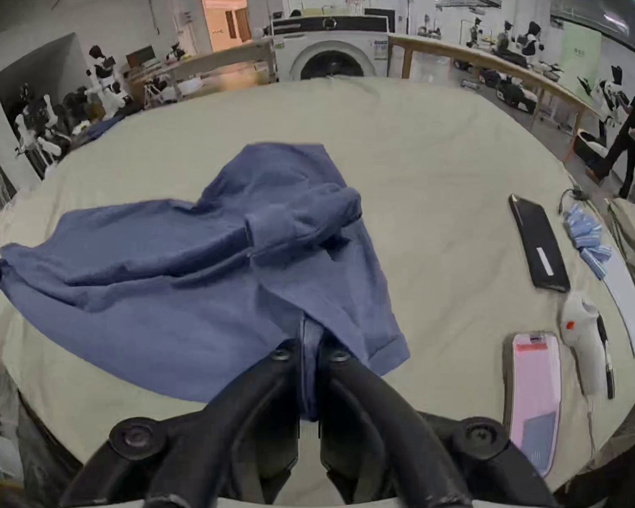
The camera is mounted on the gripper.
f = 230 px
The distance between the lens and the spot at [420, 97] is 0.549 m.
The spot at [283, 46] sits 0.866 m from the camera.
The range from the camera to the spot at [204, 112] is 0.583 m.
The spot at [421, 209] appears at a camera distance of 0.278 m.
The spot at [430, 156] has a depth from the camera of 0.349 m.
